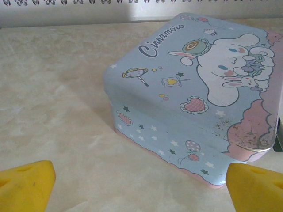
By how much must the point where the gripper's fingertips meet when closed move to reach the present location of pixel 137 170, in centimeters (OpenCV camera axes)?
(-0.2, 2.5, 7.1)

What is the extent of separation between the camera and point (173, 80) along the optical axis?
138 mm

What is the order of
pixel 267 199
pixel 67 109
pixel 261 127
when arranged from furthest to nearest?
pixel 67 109, pixel 261 127, pixel 267 199

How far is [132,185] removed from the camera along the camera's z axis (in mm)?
156

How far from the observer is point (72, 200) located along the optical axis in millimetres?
147

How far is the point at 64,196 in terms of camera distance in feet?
0.489

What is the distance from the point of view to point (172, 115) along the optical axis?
0.400 feet

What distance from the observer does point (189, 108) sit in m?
0.121

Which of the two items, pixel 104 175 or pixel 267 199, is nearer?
pixel 267 199

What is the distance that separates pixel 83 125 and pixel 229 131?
0.497 ft

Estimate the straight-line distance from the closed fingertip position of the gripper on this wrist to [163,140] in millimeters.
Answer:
60

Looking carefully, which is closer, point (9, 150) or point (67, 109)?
point (9, 150)

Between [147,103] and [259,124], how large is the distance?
0.245ft

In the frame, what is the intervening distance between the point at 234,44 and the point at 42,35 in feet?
1.170

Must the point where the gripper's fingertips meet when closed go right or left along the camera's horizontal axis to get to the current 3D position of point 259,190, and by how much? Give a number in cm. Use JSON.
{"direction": "right", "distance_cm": 4.8}

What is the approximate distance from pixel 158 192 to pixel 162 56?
122 mm

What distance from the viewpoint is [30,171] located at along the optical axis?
7.7cm

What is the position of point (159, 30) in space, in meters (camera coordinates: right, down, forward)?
(0.023, -0.087, 0.195)

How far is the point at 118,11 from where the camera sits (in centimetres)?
39.1

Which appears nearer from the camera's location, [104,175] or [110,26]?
[104,175]

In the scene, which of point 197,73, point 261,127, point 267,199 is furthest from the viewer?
point 197,73

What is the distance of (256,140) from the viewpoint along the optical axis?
102 millimetres

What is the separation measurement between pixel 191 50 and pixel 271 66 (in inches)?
2.75

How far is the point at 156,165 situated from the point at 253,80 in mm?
112

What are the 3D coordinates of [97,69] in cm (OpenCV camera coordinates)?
(-6.5, -6.1, 27.4)

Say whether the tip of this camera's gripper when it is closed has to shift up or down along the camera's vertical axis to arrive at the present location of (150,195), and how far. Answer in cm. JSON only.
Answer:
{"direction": "down", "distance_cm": 4.2}

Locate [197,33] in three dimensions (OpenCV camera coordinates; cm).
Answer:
(6.6, -8.2, 19.2)
